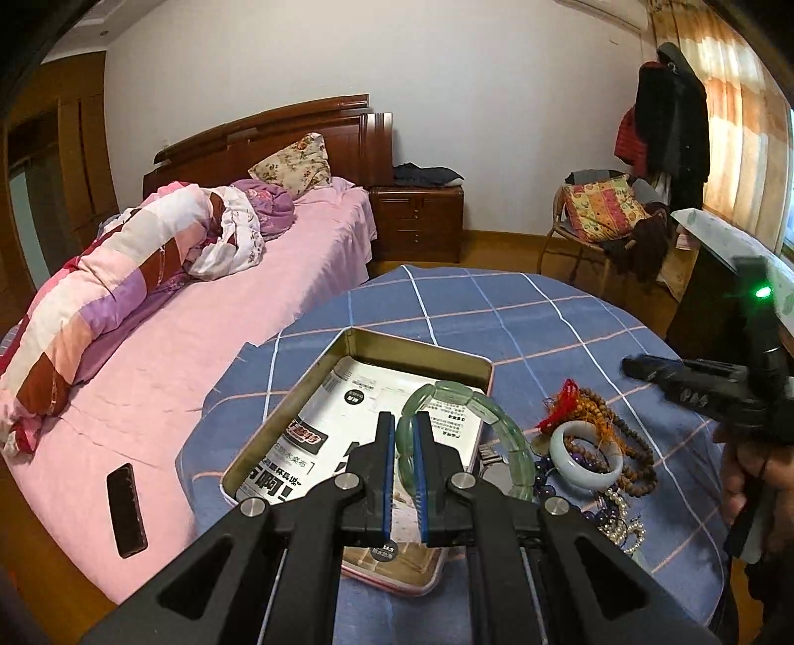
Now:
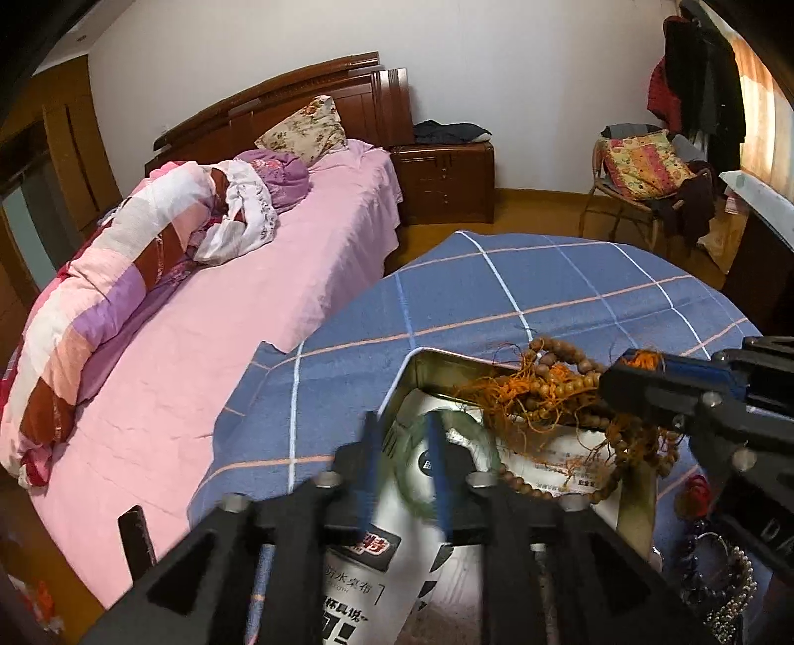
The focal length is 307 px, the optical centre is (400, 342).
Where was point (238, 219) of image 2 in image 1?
[231, 241]
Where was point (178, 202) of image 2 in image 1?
[181, 219]
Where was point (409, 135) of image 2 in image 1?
[389, 176]
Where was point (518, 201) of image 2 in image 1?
[484, 242]
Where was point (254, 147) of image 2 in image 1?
[248, 176]
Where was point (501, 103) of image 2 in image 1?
[477, 150]
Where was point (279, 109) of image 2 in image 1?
[274, 141]
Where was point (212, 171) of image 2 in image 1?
[211, 195]
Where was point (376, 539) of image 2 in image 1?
[312, 435]
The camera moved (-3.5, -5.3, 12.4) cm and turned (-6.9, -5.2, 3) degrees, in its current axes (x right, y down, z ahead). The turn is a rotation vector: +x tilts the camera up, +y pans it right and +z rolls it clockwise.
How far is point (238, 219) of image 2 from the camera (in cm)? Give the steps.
Match in image 1: (231, 241)
Lens distortion: too large to triangulate
Depth by eye ≈ 73.8 cm
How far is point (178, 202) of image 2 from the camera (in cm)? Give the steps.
Match in image 1: (181, 219)
Lens distortion: too large to triangulate
Depth by eye ≈ 60.1 cm
